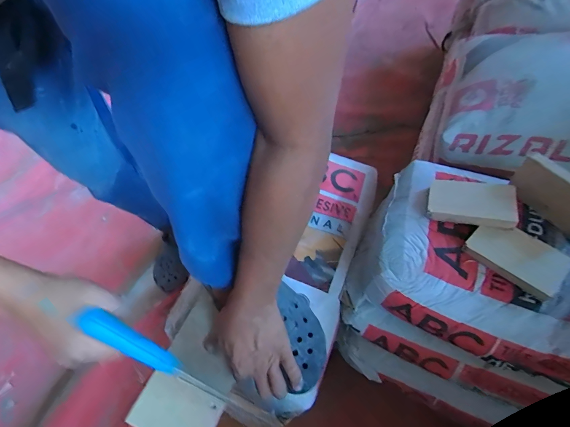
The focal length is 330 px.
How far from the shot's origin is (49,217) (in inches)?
46.77

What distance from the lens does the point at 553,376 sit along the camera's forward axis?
17.75 inches

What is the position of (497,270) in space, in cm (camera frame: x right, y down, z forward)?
(30.1, 8.1, 48.1)

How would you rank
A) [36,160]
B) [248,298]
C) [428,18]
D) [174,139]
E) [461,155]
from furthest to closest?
[428,18] > [36,160] > [461,155] > [248,298] > [174,139]

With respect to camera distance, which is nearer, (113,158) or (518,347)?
(518,347)

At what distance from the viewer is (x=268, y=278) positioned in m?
0.369

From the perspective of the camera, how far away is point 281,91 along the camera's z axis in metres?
0.208

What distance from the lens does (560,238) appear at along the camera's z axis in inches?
19.73

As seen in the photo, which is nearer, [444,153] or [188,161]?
[188,161]

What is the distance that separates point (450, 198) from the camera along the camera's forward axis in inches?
21.01

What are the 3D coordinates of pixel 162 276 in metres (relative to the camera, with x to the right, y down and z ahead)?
(-0.371, 0.192, 0.964)

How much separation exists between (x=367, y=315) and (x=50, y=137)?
60.7cm

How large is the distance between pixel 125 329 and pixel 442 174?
0.548m

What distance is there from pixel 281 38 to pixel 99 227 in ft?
4.264

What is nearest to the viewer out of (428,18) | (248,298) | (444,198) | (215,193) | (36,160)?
(215,193)

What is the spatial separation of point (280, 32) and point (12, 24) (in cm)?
36.8

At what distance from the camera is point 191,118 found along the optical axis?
8.39 inches

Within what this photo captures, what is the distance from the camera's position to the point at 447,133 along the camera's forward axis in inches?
23.77

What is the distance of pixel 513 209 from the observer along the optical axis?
1.631 feet

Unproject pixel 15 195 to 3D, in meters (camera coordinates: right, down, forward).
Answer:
(-1.016, -0.068, 1.171)

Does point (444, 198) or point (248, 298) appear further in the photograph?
point (444, 198)

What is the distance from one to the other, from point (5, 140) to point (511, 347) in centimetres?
181.2

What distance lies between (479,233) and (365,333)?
0.250 metres
